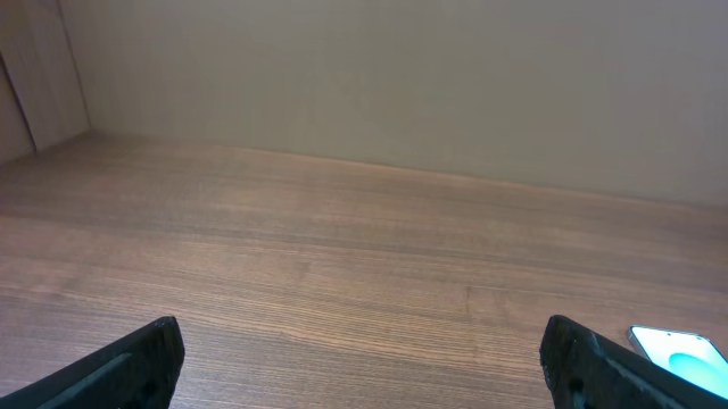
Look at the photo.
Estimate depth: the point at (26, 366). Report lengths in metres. 0.260 metres
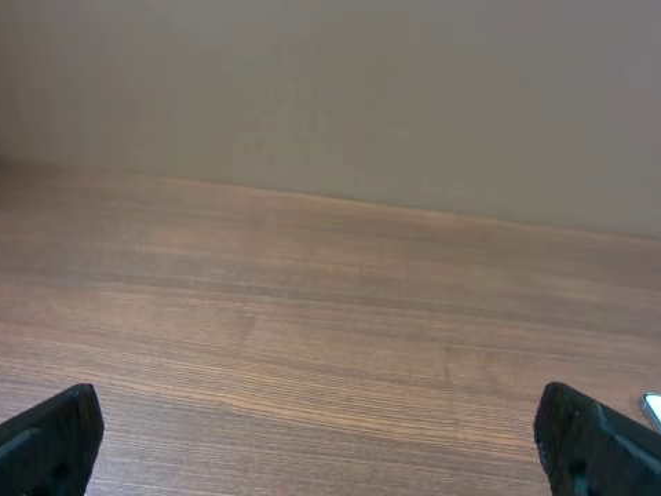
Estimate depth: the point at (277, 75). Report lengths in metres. 0.562 metres
